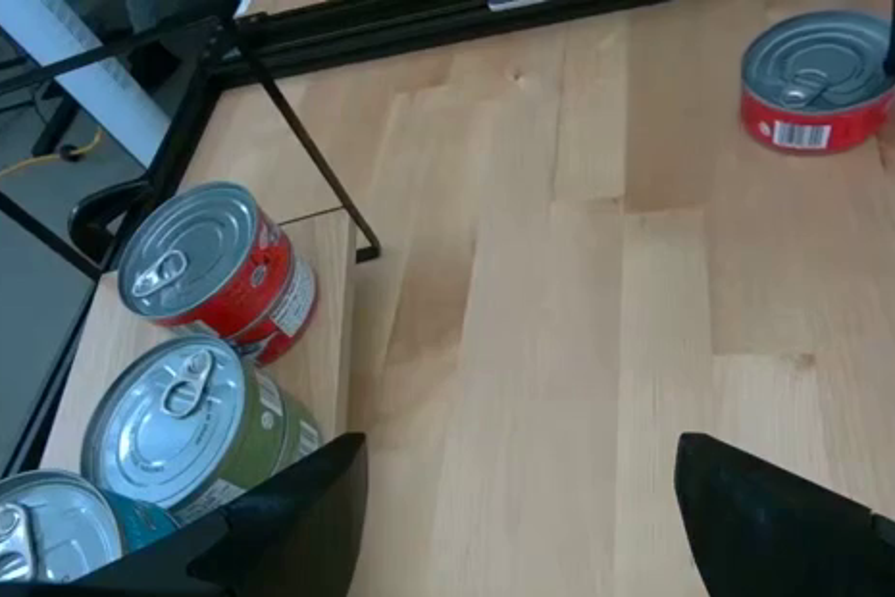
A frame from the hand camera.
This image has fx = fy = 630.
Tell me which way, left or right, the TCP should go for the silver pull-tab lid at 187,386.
Pretty sure it's left.
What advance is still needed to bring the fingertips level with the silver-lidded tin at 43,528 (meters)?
Approx. 0.057 m.
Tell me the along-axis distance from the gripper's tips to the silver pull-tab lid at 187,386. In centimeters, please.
The silver pull-tab lid at 187,386 is 15.7 cm ahead.
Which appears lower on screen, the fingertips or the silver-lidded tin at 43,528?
The silver-lidded tin at 43,528 is lower in the image.
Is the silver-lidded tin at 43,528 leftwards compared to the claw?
yes
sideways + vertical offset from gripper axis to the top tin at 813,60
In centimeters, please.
Aligning the claw with the top tin at 813,60 in the gripper frame takes 18.7 cm to the right and 9.1 cm up.
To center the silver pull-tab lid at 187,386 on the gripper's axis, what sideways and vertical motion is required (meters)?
The sideways and vertical offset from the gripper's axis to the silver pull-tab lid at 187,386 is 0.136 m to the left and 0.053 m down.
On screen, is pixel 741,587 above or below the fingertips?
Pixel 741,587 appears below the fingertips in the photo.
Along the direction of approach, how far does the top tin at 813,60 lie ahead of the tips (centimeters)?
29.6 cm.
